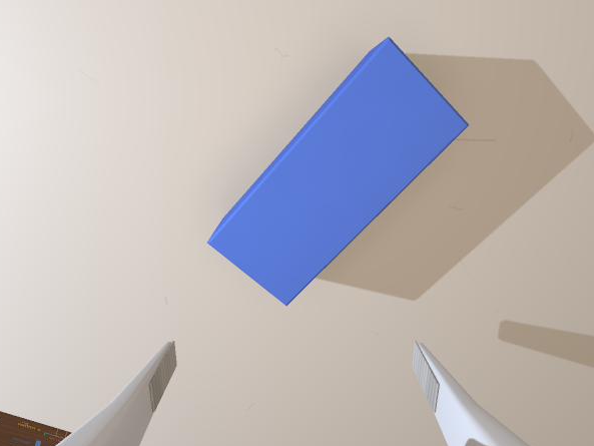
extra depth of the spot at pixel <4, 329> over the spot at pixel <221, 141>	39 millimetres
z offset the spot at pixel <70, 403> from the block located at <338, 172>	106 millimetres
depth of the spot at pixel <134, 230>	266 millimetres
the spot at pixel <2, 10> depth estimate	227 millimetres
depth at the spot at pixel <400, 321>	288 millimetres
range to the spot at pixel <534, 146>	251 millimetres
point-to-point distance the spot at pixel <221, 141>–the spot at pixel <2, 10>	144 millimetres
